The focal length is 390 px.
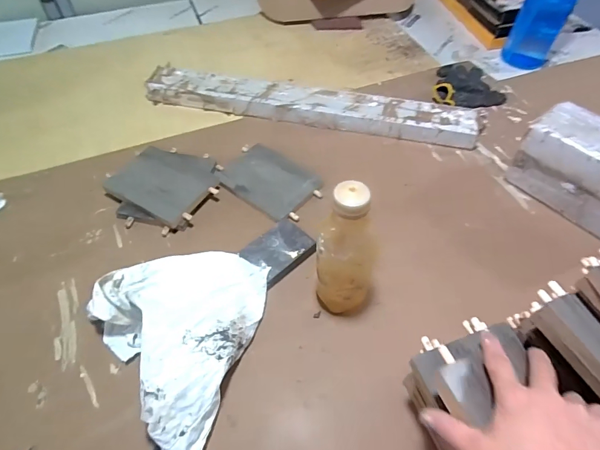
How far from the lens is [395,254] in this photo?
626 mm

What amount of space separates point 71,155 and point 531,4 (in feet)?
3.454

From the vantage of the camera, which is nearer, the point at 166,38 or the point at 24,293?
the point at 24,293

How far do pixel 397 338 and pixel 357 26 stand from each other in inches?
32.80

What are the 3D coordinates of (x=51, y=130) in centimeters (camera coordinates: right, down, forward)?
(-50.5, -19.2, 80.0)

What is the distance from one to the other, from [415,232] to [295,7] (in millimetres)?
713

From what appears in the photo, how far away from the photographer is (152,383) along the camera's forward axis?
0.412 metres

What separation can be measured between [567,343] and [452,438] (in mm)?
155

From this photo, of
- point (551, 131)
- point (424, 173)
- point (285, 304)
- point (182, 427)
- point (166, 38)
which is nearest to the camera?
point (182, 427)

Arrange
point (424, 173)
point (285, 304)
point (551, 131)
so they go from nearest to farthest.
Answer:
1. point (285, 304)
2. point (551, 131)
3. point (424, 173)

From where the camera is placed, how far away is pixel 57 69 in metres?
0.832

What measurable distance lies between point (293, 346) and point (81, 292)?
0.314 metres

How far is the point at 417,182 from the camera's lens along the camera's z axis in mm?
708

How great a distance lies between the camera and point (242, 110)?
79.9 cm

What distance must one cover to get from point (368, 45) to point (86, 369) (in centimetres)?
91.3

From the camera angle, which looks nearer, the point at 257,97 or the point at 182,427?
the point at 182,427

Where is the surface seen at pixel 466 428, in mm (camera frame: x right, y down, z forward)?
(130, 159, 307)

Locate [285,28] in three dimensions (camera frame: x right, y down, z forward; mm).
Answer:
(-37, -516, 1035)

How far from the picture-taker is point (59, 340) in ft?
1.711

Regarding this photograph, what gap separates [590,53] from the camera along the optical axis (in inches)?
40.37

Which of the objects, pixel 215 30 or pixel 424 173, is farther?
pixel 215 30

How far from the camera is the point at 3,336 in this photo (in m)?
0.523

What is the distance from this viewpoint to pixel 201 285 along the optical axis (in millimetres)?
505
